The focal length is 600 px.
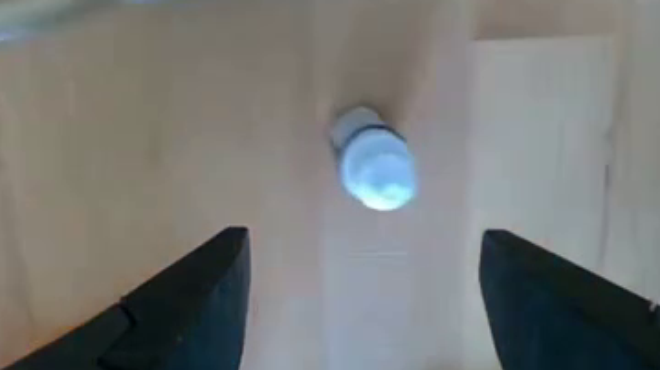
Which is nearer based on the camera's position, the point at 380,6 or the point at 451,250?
the point at 380,6

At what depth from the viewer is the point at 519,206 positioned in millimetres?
193

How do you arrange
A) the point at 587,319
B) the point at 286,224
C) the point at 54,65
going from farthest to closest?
the point at 286,224 > the point at 54,65 > the point at 587,319

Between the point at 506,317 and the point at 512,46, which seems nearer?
the point at 506,317

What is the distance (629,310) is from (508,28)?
4.60 inches

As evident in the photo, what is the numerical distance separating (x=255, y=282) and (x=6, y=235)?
3.09 inches

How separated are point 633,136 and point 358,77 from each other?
3.52 inches

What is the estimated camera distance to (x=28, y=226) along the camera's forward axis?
0.596ft

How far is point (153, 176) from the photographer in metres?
0.18

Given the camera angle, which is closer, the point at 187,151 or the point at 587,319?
the point at 587,319

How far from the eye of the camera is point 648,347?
0.07 metres

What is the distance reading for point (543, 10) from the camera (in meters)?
0.17

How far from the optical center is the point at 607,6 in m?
0.17

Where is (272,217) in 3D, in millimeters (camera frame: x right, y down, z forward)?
(-18, 10, 187)

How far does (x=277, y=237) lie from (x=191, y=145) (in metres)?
0.04

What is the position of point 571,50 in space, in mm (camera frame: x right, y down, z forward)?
(72, -40, 177)

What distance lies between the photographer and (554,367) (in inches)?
3.26

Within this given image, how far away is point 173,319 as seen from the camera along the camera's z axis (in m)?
0.07

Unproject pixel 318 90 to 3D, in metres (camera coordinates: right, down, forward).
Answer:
(-0.004, -0.028, 0.175)

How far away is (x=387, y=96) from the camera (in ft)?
0.58

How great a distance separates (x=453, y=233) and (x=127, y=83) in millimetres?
111

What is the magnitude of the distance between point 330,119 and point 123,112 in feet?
0.20

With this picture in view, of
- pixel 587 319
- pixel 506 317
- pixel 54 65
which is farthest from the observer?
pixel 54 65
